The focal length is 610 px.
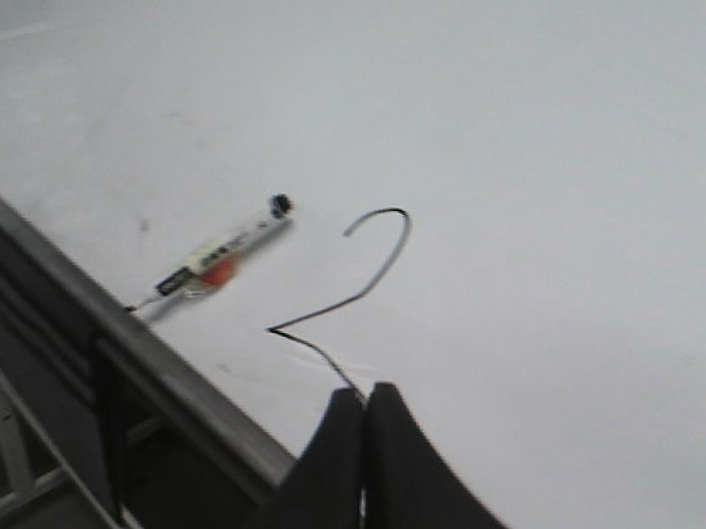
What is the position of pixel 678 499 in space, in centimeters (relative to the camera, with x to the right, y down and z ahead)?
(13.5, 9.7, 25.3)

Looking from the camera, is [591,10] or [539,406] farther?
[591,10]

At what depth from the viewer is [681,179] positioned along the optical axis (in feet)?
0.97

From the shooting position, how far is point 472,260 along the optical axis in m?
0.34

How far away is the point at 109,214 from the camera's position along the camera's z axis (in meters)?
0.51

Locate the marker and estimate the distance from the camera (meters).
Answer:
(222, 255), 0.410 meters

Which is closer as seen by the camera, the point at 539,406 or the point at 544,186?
the point at 539,406

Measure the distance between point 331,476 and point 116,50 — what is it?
0.60m

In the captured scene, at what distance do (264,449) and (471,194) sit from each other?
0.19 meters

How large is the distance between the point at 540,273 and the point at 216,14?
0.37 meters

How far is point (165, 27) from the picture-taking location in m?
0.56

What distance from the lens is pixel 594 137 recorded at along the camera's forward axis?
1.063ft

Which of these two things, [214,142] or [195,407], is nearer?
[195,407]

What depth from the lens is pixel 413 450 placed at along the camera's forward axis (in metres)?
0.09

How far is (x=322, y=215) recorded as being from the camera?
1.308ft

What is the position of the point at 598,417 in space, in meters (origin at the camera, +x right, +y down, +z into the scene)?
(0.111, 0.069, 0.277)

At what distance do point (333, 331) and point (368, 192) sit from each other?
0.295 feet

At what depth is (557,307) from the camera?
0.30 m
